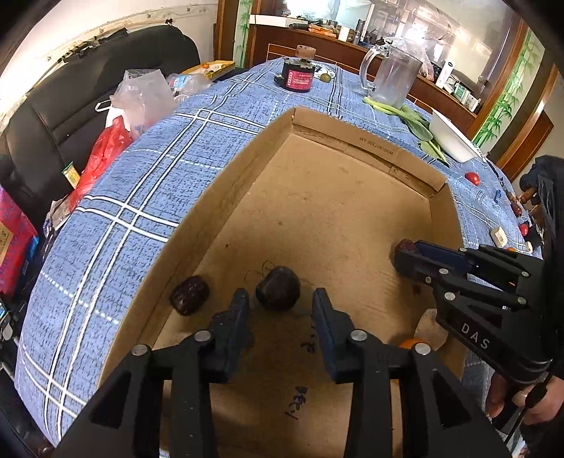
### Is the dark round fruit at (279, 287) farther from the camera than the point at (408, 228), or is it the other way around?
The point at (408, 228).

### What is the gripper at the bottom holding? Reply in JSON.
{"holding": null}

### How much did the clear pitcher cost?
I can't tell the pitcher's price from a photo.

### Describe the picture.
Black gripper fingers reach into a shallow cardboard box with a few small dark round objects in it, on a table with a blue and white patterned cloth, while another black gripper is held by a hand at the right.

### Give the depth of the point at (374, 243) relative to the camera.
17.1cm.

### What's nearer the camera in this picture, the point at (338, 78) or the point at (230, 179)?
The point at (230, 179).

